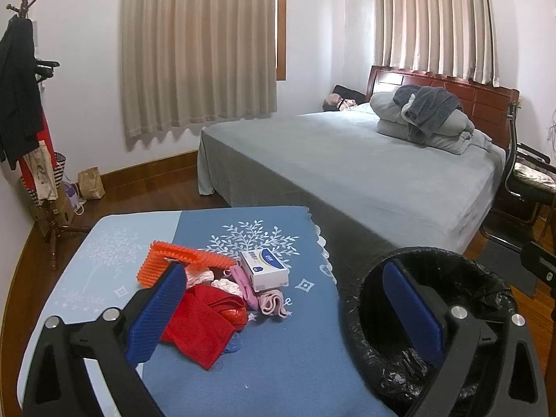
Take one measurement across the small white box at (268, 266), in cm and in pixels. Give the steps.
True span ≈ 5.9 cm
Opposite edges: (246, 273), (282, 263)
Apparent span = √((282 - 246)² + (273 - 263)²) = 37 px
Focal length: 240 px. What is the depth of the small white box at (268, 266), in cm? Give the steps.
Depth = focal length · true span / apparent span = 240 · 5.9 / 37 = 38.3 cm
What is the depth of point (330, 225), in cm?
81.2
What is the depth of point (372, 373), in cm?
22.9
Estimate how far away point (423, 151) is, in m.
1.28
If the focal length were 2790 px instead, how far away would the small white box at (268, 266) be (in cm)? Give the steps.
Depth = focal length · true span / apparent span = 2790 · 5.9 / 37 = 444.9 cm
